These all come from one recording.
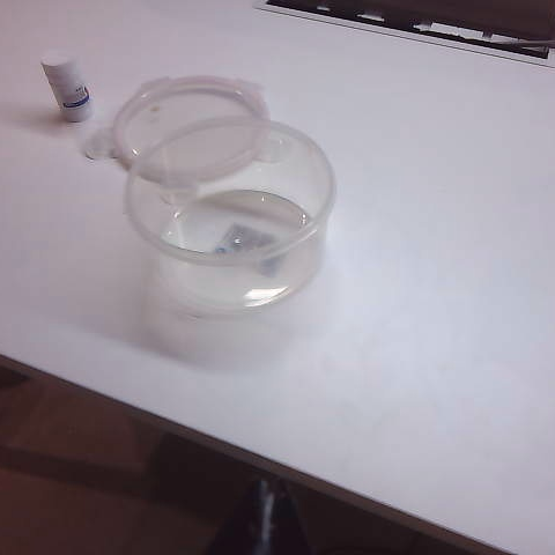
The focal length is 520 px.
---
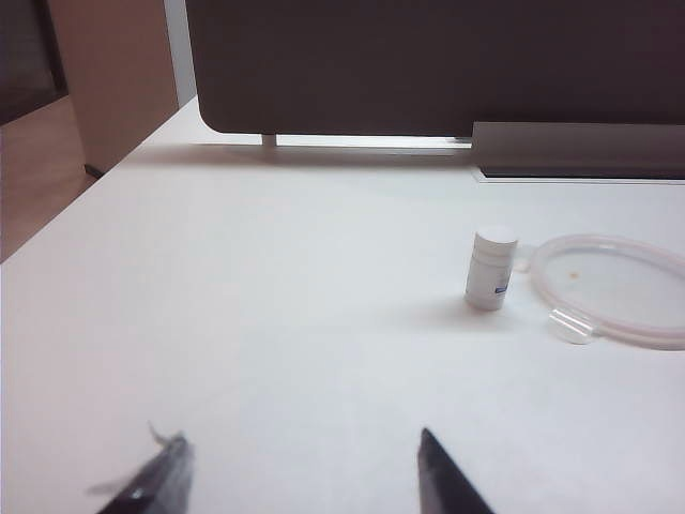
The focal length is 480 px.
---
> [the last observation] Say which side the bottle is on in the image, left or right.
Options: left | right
right
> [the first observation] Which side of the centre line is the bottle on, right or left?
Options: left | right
left
